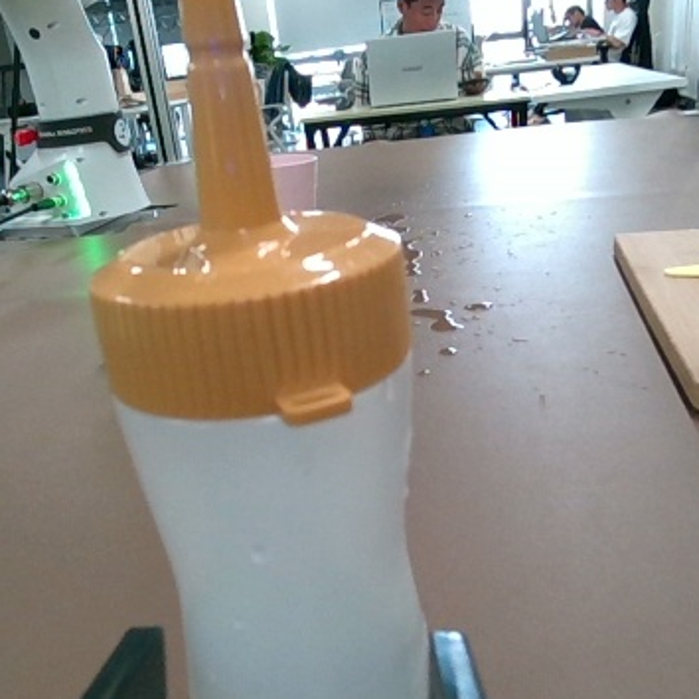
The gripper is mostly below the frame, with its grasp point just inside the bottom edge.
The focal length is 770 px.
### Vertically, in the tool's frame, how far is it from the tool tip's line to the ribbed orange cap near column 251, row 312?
7.7 cm up

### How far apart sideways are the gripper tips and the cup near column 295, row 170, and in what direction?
2.5 cm to the left

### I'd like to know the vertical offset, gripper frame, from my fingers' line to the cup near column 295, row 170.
17.1 cm up

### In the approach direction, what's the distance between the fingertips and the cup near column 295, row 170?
roughly 40.2 cm

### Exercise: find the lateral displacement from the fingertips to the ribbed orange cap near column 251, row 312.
0.4 cm to the left

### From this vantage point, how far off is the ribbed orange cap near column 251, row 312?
roughly 10.9 cm

